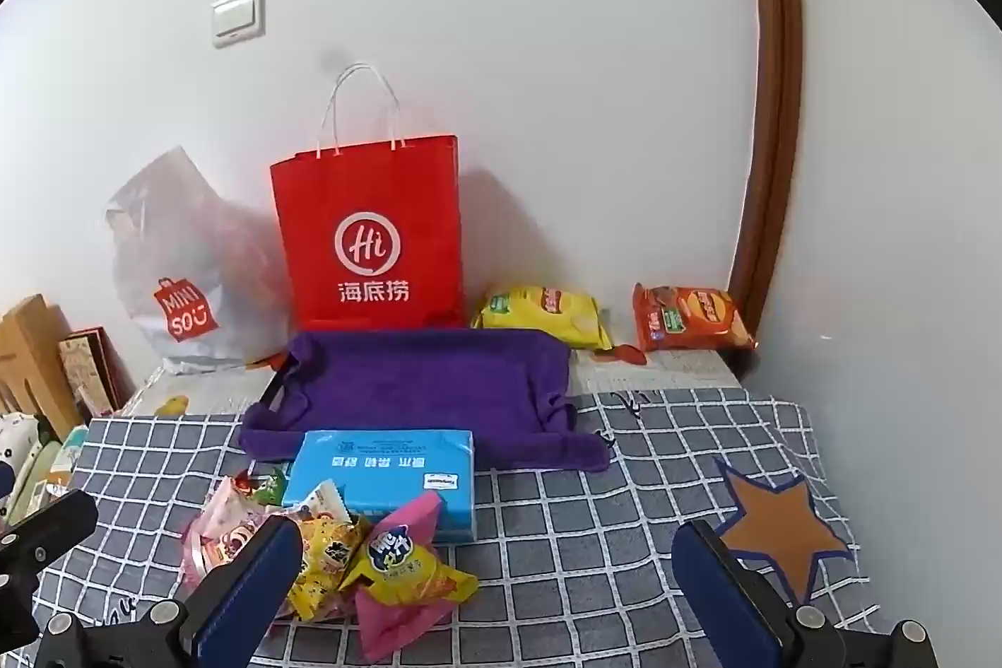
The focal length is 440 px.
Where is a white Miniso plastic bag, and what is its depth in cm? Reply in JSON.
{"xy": [198, 270], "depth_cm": 44.5}
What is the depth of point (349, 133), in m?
0.49
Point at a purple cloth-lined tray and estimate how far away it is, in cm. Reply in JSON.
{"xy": [497, 384], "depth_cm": 51.7}
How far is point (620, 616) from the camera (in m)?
0.29
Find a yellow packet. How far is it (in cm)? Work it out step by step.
Position in the image: (567, 314)
Edge pixels: (485, 302), (602, 325)
Apparent span = sqrt((602 - 485)^2 + (325 - 302)^2) = 119 px
True span ≈ 16.5 cm
Depth = focal length * true span / apparent span = 440 * 16.5 / 119 = 61.0 cm
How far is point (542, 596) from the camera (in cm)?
31.3
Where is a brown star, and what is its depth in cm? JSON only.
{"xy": [775, 525], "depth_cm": 34.2}
